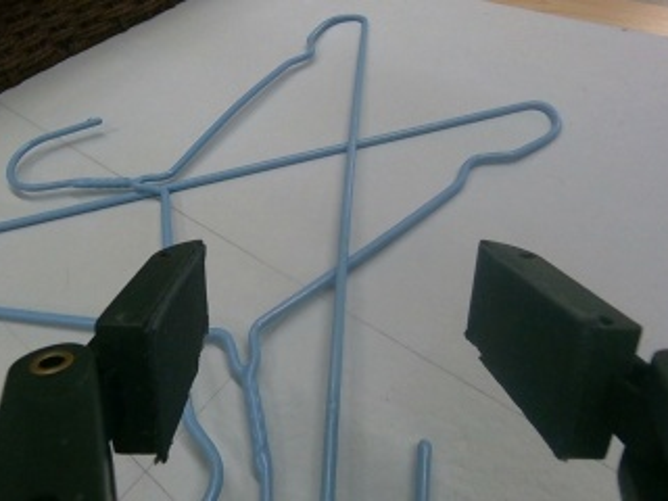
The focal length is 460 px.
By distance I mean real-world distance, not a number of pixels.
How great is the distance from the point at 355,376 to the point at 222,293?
6.8cm

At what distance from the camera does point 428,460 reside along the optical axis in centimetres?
15.1

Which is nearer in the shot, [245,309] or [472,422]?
[472,422]

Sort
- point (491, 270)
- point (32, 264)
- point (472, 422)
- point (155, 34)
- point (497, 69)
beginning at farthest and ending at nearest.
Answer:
point (155, 34) → point (497, 69) → point (32, 264) → point (472, 422) → point (491, 270)

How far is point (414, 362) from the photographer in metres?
0.17

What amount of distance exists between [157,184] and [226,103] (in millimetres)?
83

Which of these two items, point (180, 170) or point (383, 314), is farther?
point (180, 170)

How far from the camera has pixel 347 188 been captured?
0.767ft

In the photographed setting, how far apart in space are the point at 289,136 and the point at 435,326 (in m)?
0.14

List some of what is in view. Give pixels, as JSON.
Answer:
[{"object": "crossed wires", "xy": [347, 209]}]

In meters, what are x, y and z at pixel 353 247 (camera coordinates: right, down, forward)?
(0.009, -0.001, 0.211)

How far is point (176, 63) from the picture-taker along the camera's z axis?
0.32 metres

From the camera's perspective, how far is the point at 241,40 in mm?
341

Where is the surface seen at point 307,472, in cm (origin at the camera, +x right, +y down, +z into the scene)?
(-0.9, 7.4, 14.9)

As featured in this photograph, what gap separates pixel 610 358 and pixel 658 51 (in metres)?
0.32

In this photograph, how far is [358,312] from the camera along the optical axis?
0.19m

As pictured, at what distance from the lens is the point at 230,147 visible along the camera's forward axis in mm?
260

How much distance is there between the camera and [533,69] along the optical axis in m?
0.30
